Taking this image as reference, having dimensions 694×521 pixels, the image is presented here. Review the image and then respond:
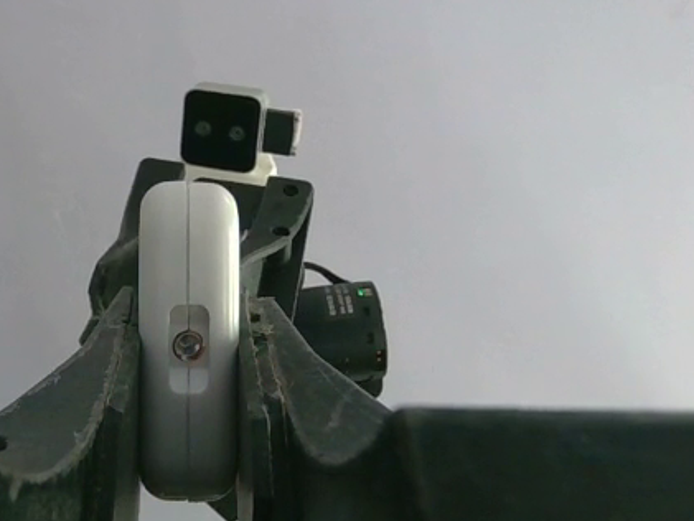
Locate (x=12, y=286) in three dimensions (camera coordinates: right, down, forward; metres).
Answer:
(-0.403, 0.033, 0.808)

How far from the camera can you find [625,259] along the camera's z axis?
91.4cm

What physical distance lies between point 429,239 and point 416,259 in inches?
1.11

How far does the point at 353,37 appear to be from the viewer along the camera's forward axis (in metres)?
0.838

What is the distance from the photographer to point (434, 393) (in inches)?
35.39

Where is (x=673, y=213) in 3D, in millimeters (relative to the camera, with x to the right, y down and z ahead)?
(376, -58, 916)

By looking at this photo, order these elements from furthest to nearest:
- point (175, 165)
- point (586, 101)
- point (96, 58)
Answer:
point (586, 101) > point (96, 58) > point (175, 165)

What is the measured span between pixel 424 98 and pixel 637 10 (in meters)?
0.265

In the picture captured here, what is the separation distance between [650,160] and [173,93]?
0.566 metres

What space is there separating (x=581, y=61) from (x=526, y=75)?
6.5cm

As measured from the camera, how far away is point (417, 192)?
0.869 meters

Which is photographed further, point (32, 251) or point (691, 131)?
point (691, 131)

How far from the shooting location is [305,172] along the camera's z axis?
0.847 metres

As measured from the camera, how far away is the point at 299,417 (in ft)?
0.263

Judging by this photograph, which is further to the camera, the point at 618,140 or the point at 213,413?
the point at 618,140

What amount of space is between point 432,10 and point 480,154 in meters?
0.177

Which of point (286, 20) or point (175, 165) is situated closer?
point (175, 165)

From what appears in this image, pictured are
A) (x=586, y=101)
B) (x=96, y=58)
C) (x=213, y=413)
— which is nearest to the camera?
(x=213, y=413)

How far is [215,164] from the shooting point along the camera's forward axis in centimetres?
36.9

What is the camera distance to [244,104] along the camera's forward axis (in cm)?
36.2

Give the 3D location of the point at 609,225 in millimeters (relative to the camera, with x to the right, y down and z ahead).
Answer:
(302, -44, 906)

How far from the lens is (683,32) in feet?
2.932

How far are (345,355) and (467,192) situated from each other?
1.704 feet
